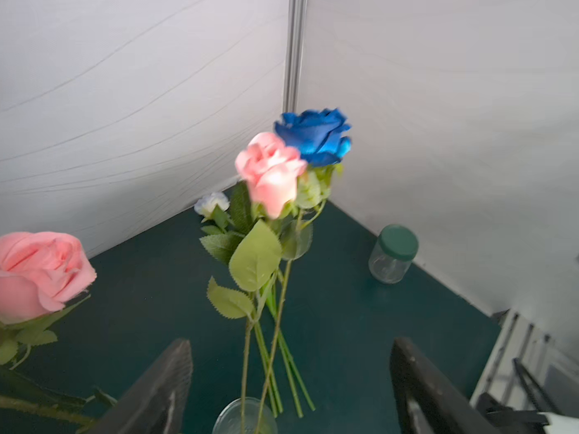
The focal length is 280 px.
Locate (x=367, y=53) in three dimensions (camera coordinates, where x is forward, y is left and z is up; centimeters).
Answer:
(61.9, -18.0, 35.4)

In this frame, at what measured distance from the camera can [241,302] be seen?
0.806 ft

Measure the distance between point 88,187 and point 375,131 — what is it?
650 millimetres

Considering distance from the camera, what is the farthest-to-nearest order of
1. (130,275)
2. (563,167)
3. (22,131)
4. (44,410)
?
(130,275)
(563,167)
(22,131)
(44,410)

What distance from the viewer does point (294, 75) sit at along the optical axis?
0.776 m

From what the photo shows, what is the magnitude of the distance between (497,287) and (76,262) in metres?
0.773

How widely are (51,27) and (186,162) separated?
0.339 m

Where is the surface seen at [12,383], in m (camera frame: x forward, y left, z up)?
(0.174, 0.168, -0.094)

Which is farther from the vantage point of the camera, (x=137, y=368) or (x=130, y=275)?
(x=130, y=275)

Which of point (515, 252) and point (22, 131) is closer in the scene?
point (22, 131)

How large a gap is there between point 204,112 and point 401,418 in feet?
2.196

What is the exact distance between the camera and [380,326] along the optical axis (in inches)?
23.54

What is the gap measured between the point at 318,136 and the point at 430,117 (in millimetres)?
468

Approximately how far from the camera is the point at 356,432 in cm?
47.6

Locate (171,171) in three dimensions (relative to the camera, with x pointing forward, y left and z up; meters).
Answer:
(0.669, 0.287, 0.105)

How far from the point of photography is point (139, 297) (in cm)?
60.0

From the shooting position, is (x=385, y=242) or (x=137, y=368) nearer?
(x=137, y=368)

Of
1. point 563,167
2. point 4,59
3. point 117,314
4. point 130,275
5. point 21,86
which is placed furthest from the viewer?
point 130,275

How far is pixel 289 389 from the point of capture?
1.676ft

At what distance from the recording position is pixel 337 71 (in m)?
0.695

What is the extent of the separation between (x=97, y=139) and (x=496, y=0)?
725mm

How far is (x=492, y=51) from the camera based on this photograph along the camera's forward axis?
1.505 ft

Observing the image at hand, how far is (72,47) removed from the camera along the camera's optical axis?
0.414m
